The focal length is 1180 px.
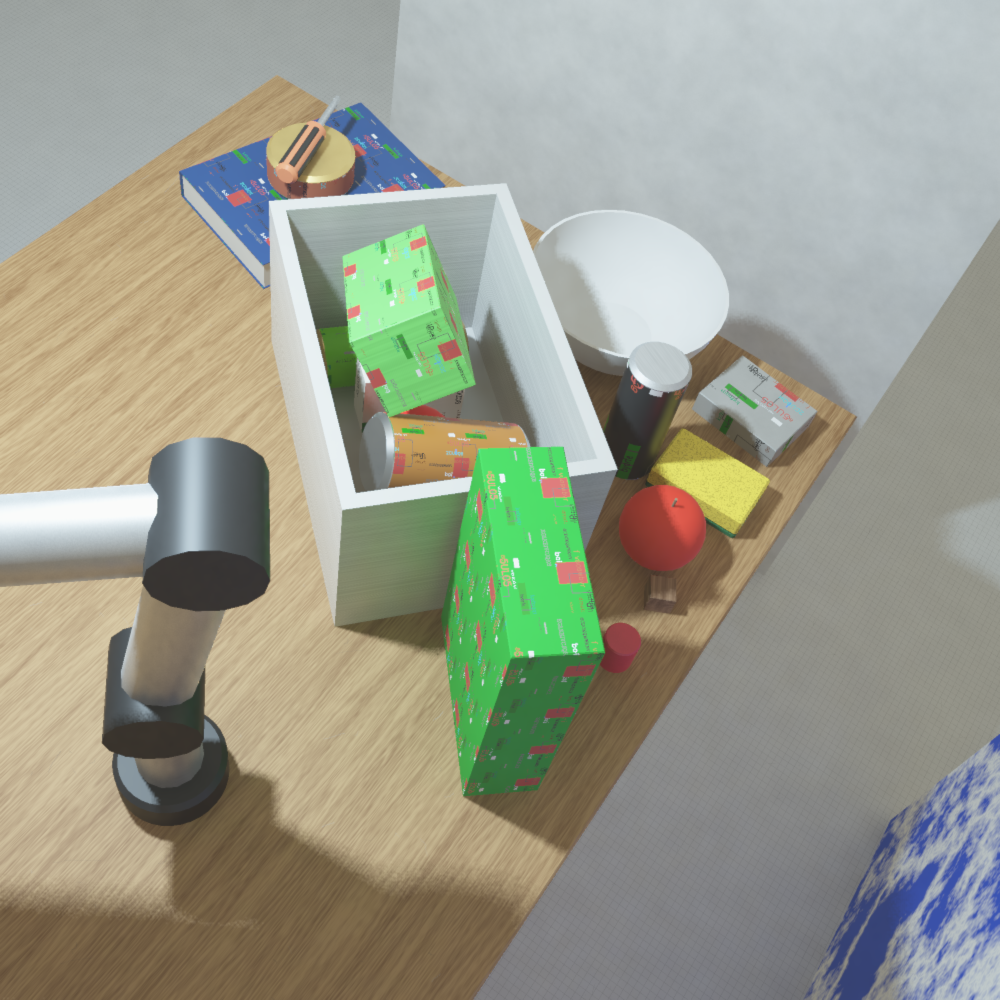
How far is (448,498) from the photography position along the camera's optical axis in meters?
0.820

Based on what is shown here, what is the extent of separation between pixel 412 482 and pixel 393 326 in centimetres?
12.0

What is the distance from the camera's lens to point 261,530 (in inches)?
22.45

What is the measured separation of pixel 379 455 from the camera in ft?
2.895

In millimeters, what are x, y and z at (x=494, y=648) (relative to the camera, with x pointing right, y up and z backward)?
(-3, -92, -731)

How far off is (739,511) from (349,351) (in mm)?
366

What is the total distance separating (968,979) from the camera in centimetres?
97.8

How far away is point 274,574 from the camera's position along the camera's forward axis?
95.3 cm

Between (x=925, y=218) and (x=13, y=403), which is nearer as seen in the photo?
(x=13, y=403)

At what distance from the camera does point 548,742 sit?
80.4cm

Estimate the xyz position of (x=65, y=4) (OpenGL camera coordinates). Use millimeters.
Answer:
(-842, 960, -2285)

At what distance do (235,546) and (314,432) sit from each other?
33.7cm

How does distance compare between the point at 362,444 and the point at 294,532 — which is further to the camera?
the point at 294,532

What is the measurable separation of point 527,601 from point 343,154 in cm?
61.2

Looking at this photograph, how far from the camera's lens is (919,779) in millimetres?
1632

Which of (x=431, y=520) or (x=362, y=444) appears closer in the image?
(x=431, y=520)

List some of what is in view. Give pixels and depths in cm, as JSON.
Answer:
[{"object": "box", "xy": [518, 620], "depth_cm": 69.7}, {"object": "screwdriver", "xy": [304, 147], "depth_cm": 110.5}]

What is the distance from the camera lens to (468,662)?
0.829 meters
